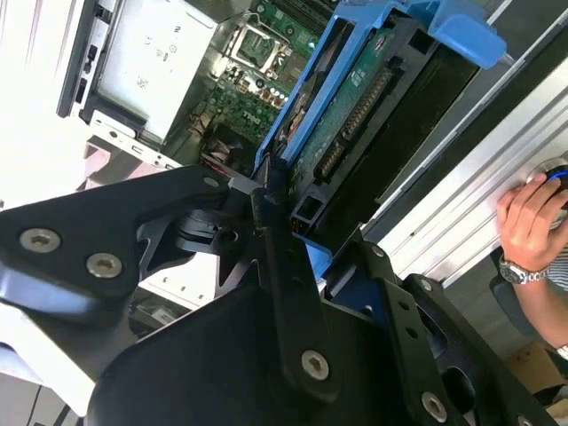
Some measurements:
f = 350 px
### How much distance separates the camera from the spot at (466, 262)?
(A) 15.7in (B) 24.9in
B

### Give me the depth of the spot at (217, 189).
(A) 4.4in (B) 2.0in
A

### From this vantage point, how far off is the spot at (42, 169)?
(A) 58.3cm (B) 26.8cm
A

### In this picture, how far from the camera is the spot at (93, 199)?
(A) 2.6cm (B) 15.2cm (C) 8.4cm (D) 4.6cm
C

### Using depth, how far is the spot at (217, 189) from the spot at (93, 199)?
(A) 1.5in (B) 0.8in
A

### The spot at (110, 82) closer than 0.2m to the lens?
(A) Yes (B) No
B

